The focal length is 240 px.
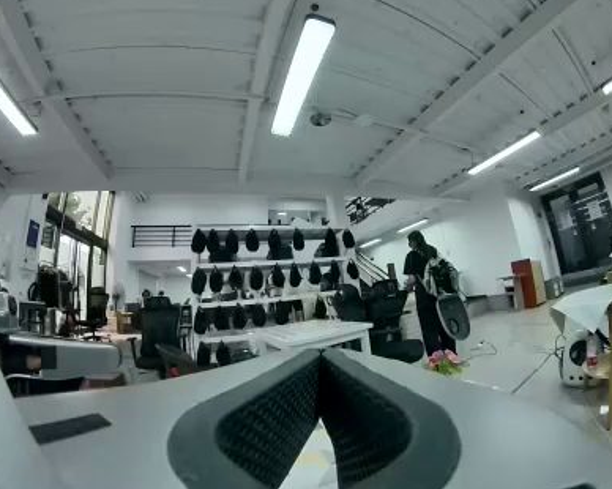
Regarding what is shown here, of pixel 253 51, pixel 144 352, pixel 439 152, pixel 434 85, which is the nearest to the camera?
pixel 253 51

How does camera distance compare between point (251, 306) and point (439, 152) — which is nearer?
point (251, 306)

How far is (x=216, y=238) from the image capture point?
2.581 m

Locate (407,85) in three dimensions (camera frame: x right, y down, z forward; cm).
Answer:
(101.1, -159.5, 200.8)

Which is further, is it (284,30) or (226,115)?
(226,115)

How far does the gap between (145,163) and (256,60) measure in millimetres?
2328

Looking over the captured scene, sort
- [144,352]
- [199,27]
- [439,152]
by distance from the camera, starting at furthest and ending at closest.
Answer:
1. [439,152]
2. [144,352]
3. [199,27]

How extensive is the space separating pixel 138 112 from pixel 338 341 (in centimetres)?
280.9

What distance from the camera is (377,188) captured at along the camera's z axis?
4065 mm

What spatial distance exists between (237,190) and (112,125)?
1826 millimetres

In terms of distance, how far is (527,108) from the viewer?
2070 mm

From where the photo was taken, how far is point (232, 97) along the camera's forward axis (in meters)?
2.009

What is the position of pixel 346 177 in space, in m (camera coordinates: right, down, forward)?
(0.676, -1.136, 3.916)

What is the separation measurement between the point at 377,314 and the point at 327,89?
2.260 meters

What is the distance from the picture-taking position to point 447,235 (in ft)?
16.463

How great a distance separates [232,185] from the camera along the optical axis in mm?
3375

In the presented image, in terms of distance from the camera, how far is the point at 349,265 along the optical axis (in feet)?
9.903

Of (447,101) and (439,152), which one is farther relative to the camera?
(439,152)

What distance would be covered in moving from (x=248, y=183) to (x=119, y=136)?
5.950 feet

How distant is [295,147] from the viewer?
3.008 metres

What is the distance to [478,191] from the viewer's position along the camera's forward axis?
4.307 meters

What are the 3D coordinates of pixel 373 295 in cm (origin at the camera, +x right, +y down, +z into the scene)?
(65.3, 50.7, 227.1)

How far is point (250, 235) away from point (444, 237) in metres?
4.547
